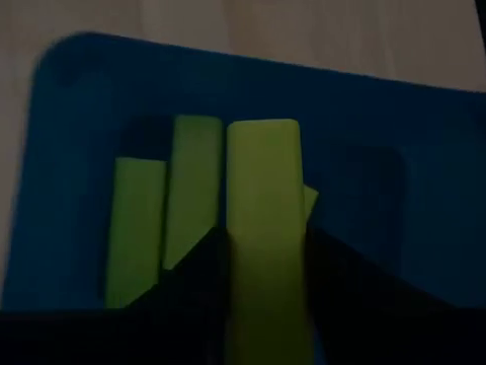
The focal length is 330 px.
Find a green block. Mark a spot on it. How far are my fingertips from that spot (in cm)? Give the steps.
Where the fingertips would meet: at (265, 243), depth: about 11.0 cm
Green block: at (262, 203), depth: about 9.7 cm
Ahead = object depth - fingertip depth = 9.7 - 11.0 = -1.3 cm
Right of the fingertips: about -0.2 cm
Down from the fingertips: about -1.4 cm
Total distance = sqrt(ahead^2 + right^2 + down^2) = sqrt((-1.3)^2 + (-0.2)^2 + (-1.4)^2) = 1.9 cm
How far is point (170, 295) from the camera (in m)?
0.06
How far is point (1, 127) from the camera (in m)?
0.17
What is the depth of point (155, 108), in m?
0.17
